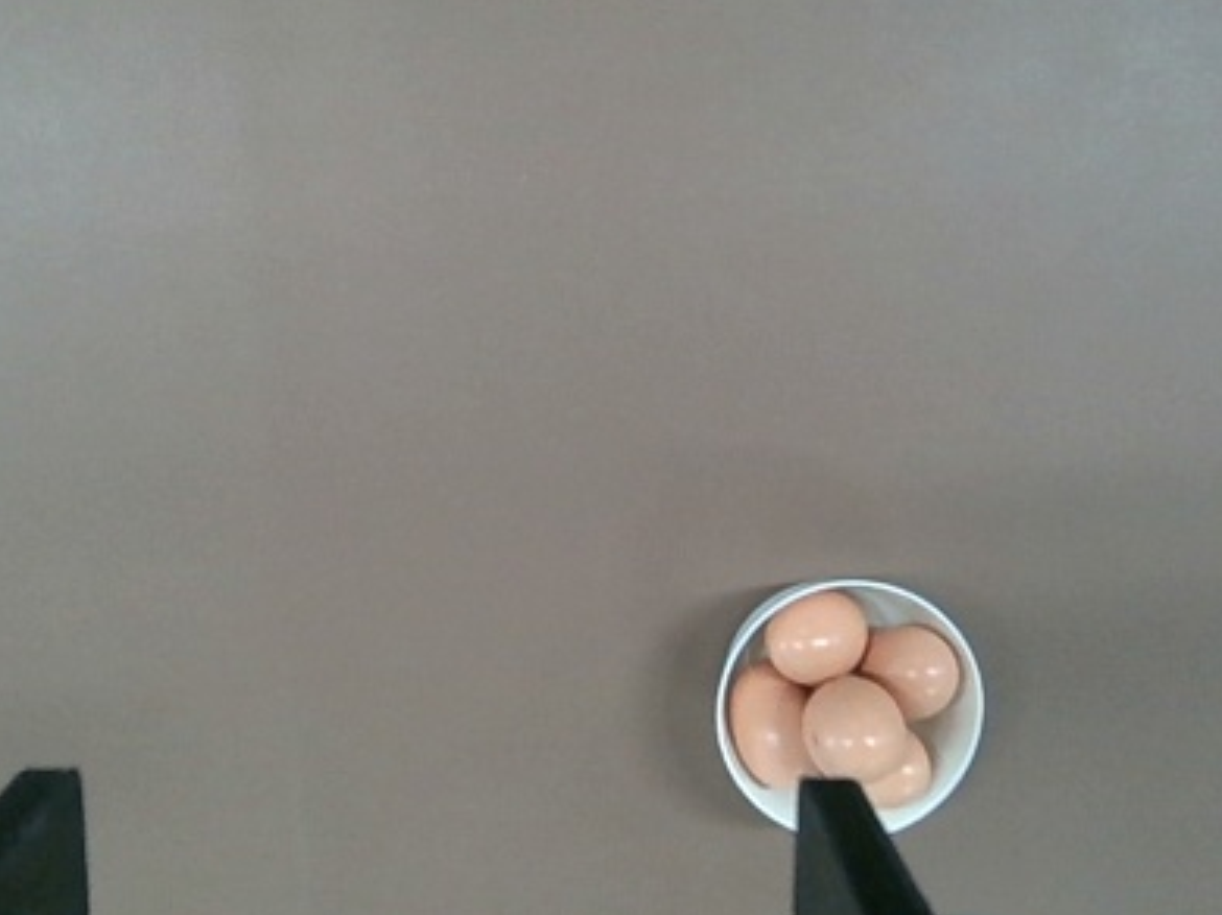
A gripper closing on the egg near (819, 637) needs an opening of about 4 cm.
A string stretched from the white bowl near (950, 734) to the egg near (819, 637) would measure 8 cm.
